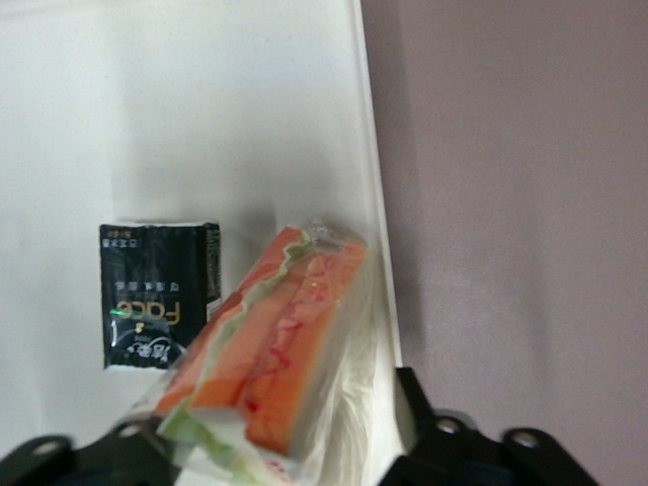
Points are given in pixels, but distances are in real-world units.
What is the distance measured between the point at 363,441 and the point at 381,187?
0.127 meters

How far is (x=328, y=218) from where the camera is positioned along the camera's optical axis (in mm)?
205

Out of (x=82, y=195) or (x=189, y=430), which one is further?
(x=82, y=195)

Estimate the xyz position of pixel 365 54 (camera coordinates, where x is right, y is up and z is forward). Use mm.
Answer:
(19, 99, 202)

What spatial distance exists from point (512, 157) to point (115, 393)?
0.252 m

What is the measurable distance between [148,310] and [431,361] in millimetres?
145

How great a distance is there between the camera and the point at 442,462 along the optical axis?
0.278 feet

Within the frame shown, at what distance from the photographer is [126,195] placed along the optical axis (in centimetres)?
21.5

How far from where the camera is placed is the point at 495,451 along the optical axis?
97 millimetres

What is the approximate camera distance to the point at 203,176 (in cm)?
21.1

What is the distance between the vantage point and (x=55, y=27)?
0.215 m

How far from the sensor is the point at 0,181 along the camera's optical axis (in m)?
0.221

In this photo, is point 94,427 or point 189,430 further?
point 94,427

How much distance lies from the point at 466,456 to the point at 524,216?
0.470 feet

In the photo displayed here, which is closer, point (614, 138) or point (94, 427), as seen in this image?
point (614, 138)

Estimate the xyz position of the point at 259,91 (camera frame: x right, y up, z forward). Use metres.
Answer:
(-0.036, 0.081, 0.206)

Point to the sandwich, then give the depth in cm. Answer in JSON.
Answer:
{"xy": [274, 340], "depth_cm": 12.3}

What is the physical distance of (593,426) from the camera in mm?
201

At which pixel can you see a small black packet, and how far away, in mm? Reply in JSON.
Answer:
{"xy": [157, 294], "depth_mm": 184}
